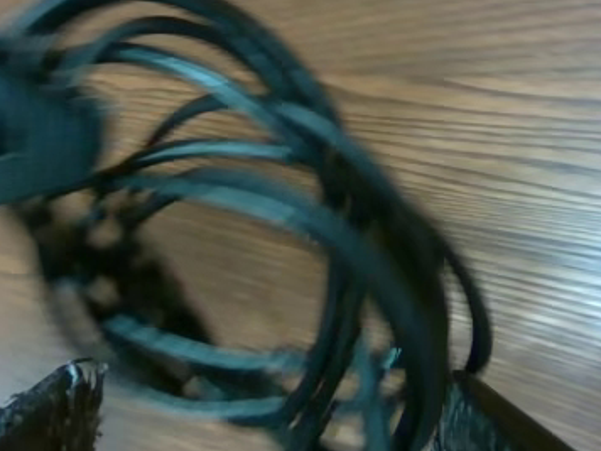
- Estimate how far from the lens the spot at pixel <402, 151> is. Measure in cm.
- about 28.4 centimetres
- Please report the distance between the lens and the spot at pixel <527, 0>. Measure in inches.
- about 10.4 inches
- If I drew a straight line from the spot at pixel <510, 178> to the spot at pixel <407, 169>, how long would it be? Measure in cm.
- about 5.0 centimetres
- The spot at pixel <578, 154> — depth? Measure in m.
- about 0.241 metres
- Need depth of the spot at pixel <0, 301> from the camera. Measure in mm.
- about 442 millimetres
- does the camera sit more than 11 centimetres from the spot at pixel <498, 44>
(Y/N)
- Y
